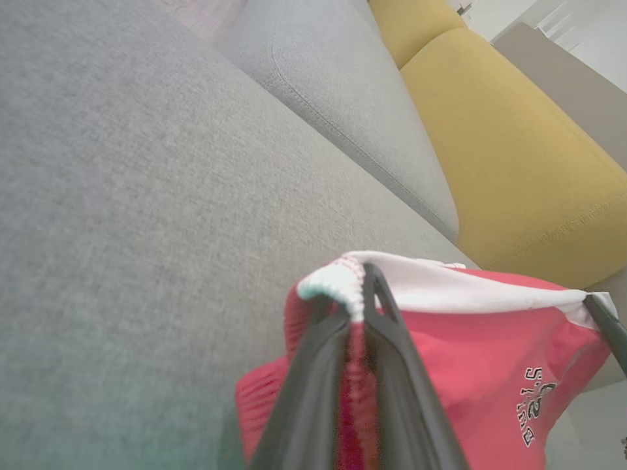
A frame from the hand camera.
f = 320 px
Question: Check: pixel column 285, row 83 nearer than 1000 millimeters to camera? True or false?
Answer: true

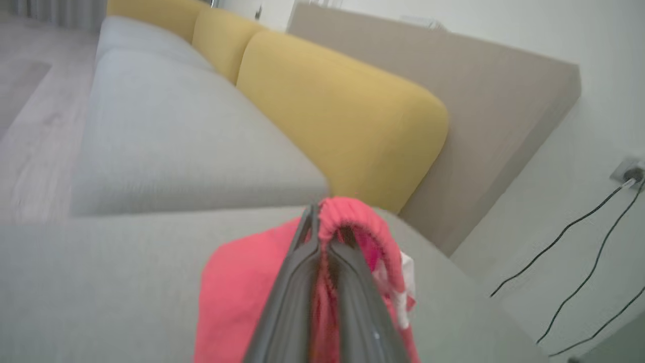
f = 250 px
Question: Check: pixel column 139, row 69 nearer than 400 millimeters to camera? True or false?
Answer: false

